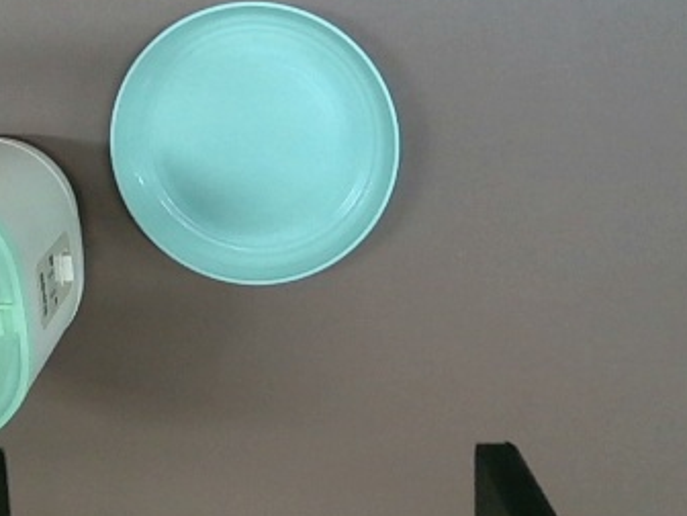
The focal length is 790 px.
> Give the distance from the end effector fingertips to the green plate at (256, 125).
413 mm.
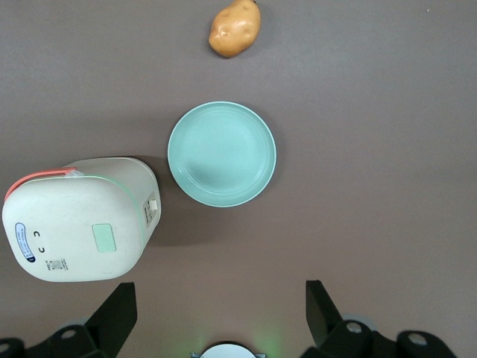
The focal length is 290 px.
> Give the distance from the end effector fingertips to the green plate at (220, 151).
405 mm.
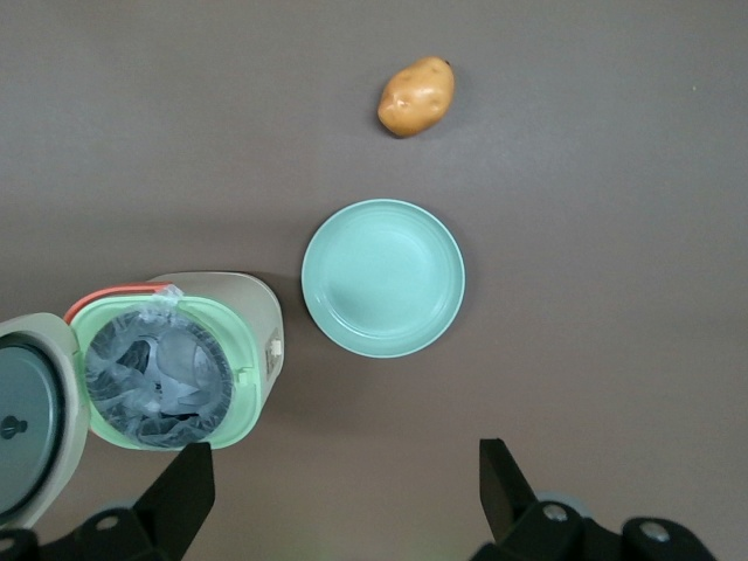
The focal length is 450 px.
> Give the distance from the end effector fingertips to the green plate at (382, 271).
419 mm.
